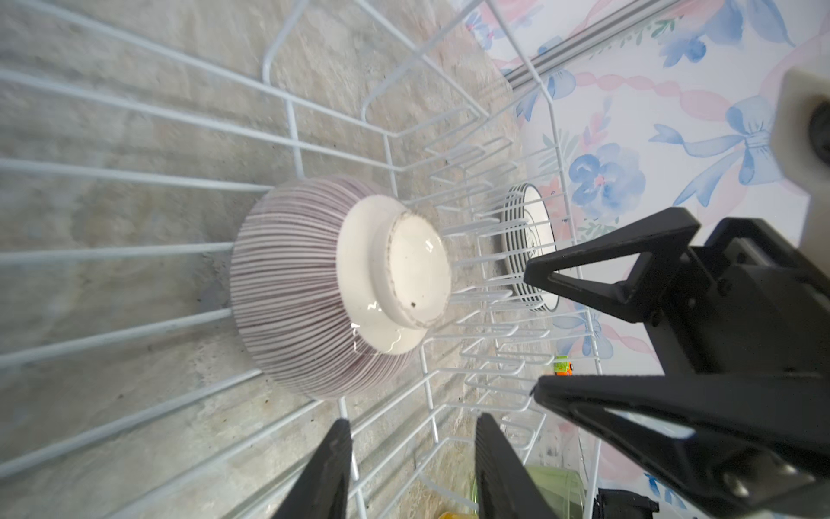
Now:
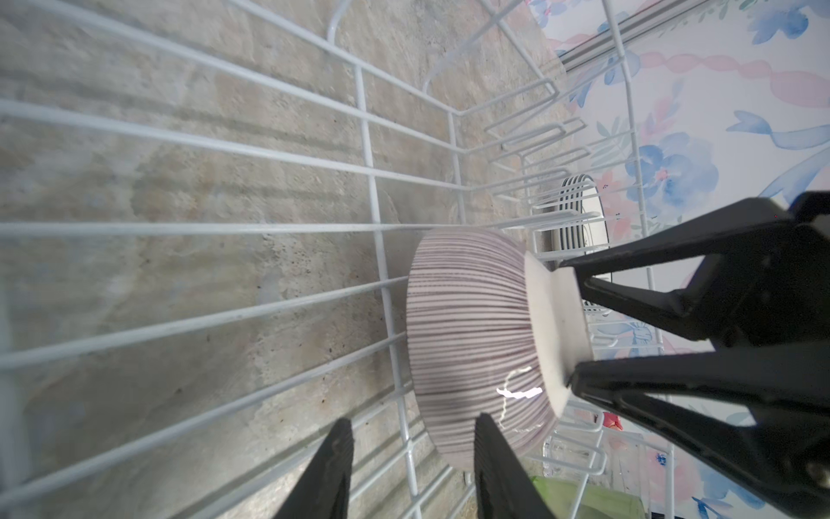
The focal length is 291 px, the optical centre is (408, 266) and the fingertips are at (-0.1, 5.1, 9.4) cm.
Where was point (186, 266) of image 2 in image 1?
[126, 284]
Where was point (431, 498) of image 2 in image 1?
[379, 487]
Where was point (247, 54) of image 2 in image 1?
[184, 92]
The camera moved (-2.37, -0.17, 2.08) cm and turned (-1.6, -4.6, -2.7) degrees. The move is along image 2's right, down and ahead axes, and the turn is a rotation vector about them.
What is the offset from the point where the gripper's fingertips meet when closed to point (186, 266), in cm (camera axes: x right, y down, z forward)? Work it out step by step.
Same point in image 1: (126, 284)
Lens distortion: small
Corrected for the turn = (126, 284) rotated by (1.6, 4.6, 2.7) degrees = (168, 263)
Disparity in x = 168 − 186 = -18 px
Pixels from centre = 168 − 408 = -240 px
Depth = (focal length × move right − pixels from centre × move ahead) ÷ disparity = (291 × (-2.37) − (-240) × 2.08) ÷ (-18) = (-689.67 − (-499.2)) ÷ (-18) = -190.47 ÷ (-18) = 10.6 cm
Right of the camera = (x − centre x) × depth ÷ focal length = (186 − 408) × 10.6 ÷ 291 = -8.1 cm
Down from the camera = (y − centre y) × depth ÷ focal length = (266 − 266) × 10.6 ÷ 291 = 0.0 cm
Offset = (right, down, depth) − fingertips = (-8.1, 0.0, 10.6) − (-0.1, 5.1, 9.4) = (-8.0, -5.1, 1.2) cm
Is that point where the fingertips would close? no
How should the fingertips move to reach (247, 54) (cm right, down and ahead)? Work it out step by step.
Same point in image 1: (184, 92)
Lens distortion: small
Corrected for the turn = (184, 92) rotated by (1.6, 4.6, 2.7) degrees = (224, 81)
Disparity in y = 81 − 54 = 27 px
Pixels from centre = 81 − 266 = -185 px
Depth = (focal length × move down − pixels from centre × move ahead) ÷ disparity = (291 × (-0.17) − (-185) × 2.08) ÷ 27 = (-49.47 − (-384.8)) ÷ 27 = 335.33 ÷ 27 = 12.4 cm
Right of the camera ≈ -6.8 cm
Down from the camera ≈ -8.5 cm
Offset = (right, down, depth) − fingertips = (-6.8, -8.5, 12.4) − (-0.1, 5.1, 9.4) = (-6.7, -13.6, 3.0) cm
Is that point where the fingertips would close? no
